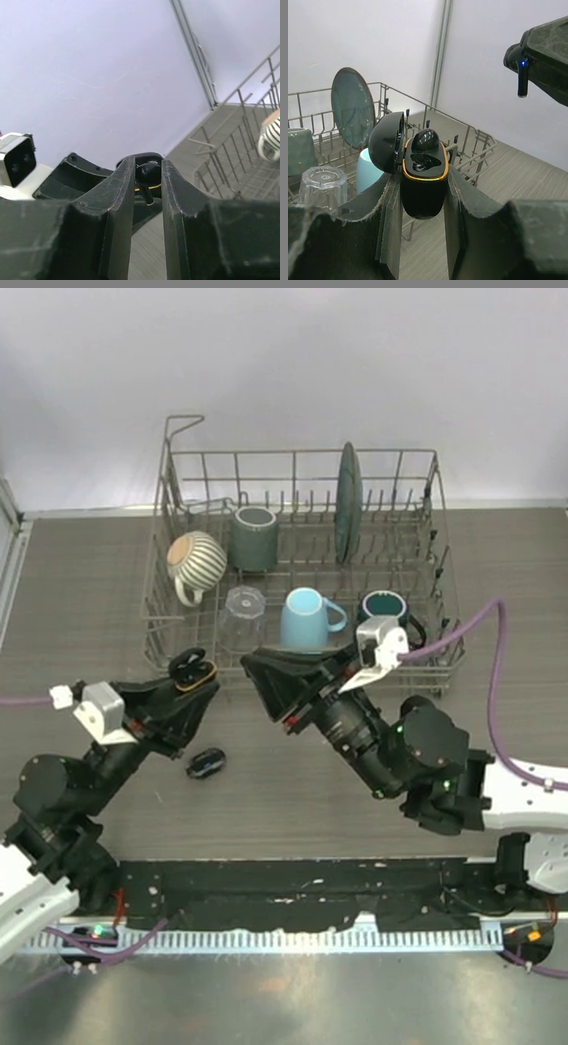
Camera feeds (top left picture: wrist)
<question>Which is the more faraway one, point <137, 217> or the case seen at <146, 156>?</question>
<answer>That's point <137, 217>.</answer>
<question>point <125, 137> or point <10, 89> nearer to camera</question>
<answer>The closer one is point <10, 89>.</answer>
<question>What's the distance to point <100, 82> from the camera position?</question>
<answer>693mm.</answer>
